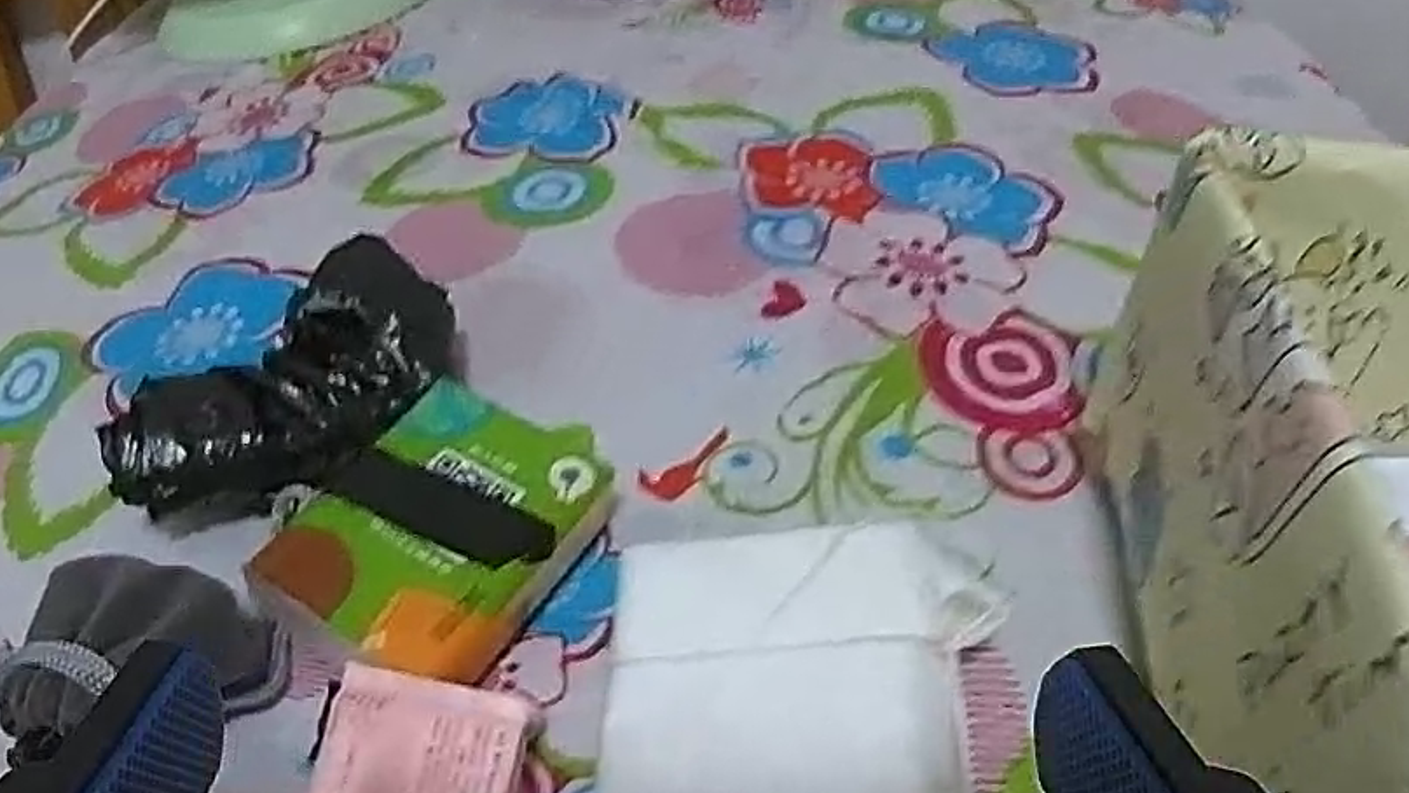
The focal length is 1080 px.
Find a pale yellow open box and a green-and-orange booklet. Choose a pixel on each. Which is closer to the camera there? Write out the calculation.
Pale yellow open box: at (1301, 563), depth ≈ 13.8 cm
Green-and-orange booklet: at (446, 537), depth ≈ 23.7 cm
Compare the depths: 13.8 < 23.7
Closer to the camera: pale yellow open box
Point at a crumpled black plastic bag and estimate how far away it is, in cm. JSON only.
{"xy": [271, 397], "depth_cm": 28.2}
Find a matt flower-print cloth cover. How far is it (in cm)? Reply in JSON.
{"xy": [987, 144], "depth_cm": 41.4}
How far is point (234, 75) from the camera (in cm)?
54.2
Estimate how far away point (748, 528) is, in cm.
26.9
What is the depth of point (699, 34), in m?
0.52
